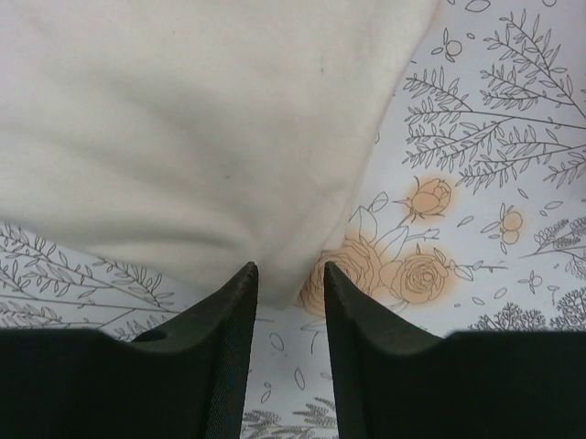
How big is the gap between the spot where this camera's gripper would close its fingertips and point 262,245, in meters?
0.018

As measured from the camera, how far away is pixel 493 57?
154mm

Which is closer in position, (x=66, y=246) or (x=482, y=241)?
(x=66, y=246)

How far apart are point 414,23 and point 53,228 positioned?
16.9cm

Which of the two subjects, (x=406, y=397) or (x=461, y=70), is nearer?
(x=406, y=397)

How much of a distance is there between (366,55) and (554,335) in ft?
0.441

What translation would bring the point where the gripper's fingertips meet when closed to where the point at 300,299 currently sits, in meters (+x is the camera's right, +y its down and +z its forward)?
(0.005, 0.017, 0.022)

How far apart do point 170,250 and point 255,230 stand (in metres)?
0.038

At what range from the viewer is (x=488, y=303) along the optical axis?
0.182 meters

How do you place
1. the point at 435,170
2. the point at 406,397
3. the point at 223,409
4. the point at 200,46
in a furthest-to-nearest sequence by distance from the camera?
the point at 435,170 > the point at 200,46 > the point at 223,409 > the point at 406,397

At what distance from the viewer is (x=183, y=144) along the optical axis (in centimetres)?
14.6

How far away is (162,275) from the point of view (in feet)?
0.529

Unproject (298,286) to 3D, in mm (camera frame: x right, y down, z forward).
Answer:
(3, 29, 167)

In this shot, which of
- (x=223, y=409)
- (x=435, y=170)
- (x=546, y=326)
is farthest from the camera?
(x=546, y=326)

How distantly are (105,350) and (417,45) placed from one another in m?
0.155

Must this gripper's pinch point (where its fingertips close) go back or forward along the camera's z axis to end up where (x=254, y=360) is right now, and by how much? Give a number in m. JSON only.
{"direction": "forward", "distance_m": 0.027}

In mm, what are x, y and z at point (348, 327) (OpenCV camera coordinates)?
(13, 24, 83)

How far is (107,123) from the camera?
0.141m

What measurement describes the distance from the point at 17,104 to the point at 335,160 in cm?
12.6

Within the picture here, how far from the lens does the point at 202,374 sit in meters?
0.061

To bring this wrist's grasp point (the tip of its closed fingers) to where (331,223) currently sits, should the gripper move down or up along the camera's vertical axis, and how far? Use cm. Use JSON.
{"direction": "up", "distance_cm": 1.9}

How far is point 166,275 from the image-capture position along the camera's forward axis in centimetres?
16.1

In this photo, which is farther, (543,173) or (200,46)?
(543,173)

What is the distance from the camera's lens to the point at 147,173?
147mm

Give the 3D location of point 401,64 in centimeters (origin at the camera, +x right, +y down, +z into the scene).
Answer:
(4.4, -6.5, 14.5)

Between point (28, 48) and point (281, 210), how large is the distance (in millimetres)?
115

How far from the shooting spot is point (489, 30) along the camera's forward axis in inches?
5.95
